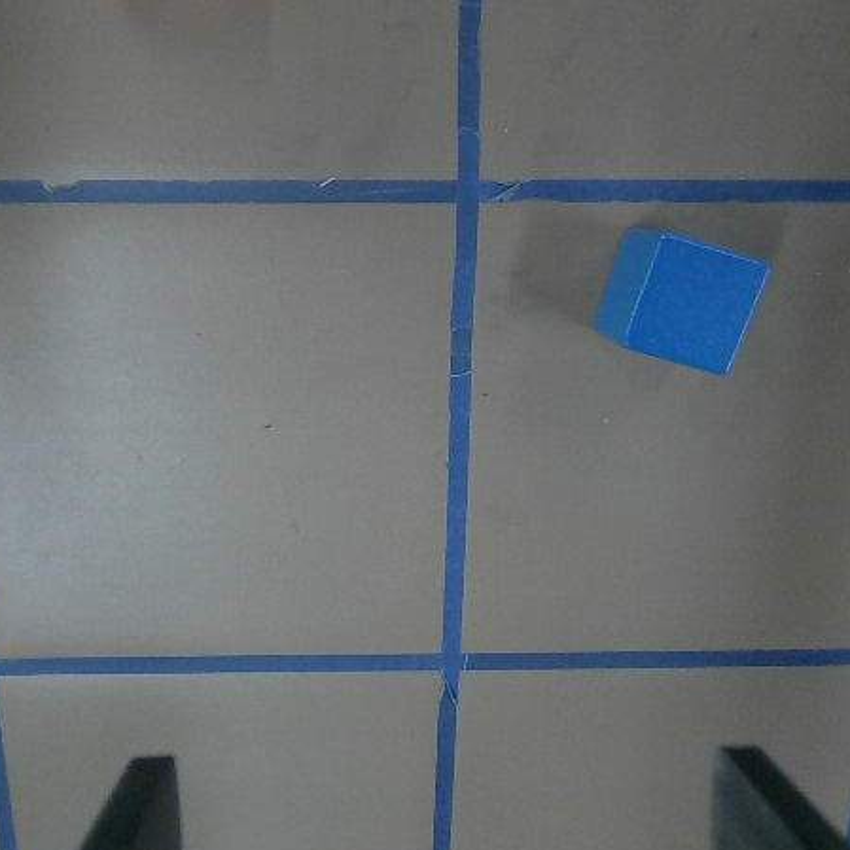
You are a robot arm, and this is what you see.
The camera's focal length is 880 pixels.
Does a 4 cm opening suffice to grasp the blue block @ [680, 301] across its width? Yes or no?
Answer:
no
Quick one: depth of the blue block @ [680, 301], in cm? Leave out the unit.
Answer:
36.3
